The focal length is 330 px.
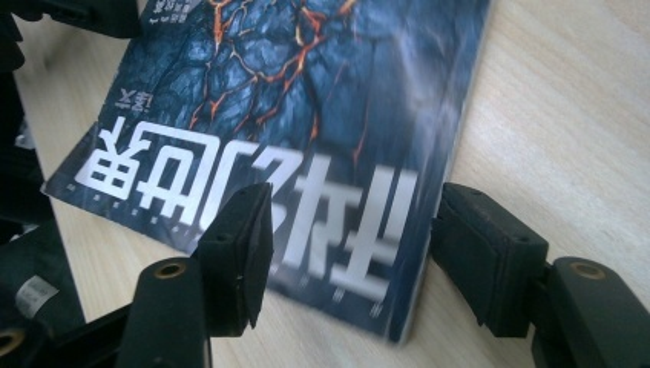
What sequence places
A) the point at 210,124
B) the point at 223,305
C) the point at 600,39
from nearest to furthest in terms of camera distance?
the point at 223,305, the point at 600,39, the point at 210,124

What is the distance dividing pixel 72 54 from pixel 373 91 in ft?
0.772

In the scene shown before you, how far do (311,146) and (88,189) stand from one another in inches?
5.47

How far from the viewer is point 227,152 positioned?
5.86 inches

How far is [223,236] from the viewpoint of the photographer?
0.069 metres

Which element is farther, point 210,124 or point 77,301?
point 77,301

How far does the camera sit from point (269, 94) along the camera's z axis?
5.77 inches

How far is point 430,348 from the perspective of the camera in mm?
104

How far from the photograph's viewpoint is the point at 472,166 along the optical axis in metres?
0.109

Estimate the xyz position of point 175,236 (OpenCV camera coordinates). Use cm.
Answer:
(-6.6, 2.4, 14.7)

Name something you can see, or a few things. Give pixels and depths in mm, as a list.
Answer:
- cover (307, 98): 138 mm

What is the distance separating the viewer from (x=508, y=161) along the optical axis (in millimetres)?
105

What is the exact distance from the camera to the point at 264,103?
5.77 inches

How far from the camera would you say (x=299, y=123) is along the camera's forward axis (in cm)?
13.7

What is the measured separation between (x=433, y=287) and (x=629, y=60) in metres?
0.088

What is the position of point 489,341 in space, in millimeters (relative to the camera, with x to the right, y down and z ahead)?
(49, 46, 97)
